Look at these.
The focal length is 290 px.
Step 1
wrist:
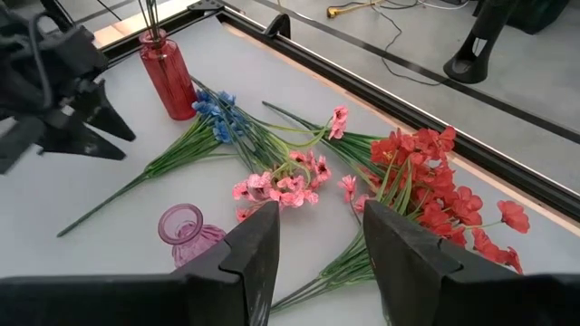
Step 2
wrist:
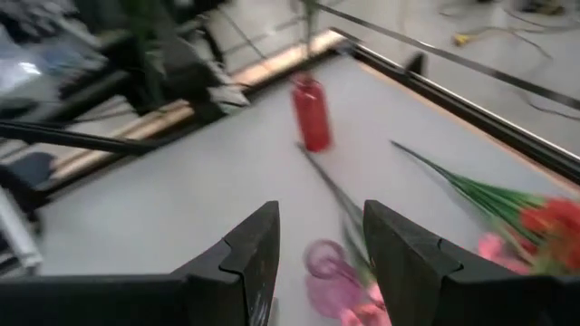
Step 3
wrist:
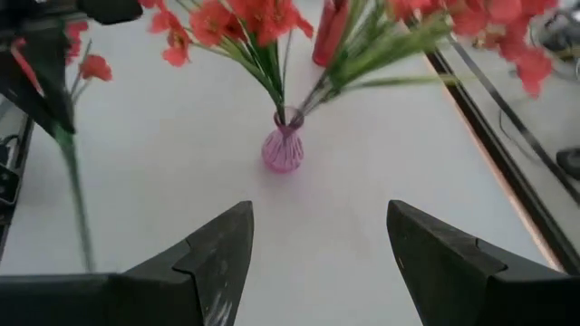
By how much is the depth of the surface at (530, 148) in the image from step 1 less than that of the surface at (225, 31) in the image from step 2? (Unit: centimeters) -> 174.0 cm.
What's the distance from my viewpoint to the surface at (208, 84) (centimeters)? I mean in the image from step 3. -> 51.9 cm.
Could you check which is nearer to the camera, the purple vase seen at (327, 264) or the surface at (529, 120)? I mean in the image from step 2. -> The purple vase seen at (327, 264).
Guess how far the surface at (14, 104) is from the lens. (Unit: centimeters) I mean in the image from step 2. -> 70.5 cm.
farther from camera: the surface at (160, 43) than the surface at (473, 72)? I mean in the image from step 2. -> No.
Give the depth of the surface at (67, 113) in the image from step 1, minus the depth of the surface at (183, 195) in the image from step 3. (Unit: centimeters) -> -10.2 cm.
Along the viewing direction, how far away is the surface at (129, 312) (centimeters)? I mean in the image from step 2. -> 3.6 cm.
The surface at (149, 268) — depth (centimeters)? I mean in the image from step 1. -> 33.4 cm.
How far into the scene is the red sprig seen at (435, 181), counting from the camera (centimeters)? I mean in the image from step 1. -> 30.7 cm.
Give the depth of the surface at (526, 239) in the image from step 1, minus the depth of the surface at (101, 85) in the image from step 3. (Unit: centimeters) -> -14.1 cm.
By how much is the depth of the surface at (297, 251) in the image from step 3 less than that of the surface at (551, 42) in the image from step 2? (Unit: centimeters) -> 163.2 cm.
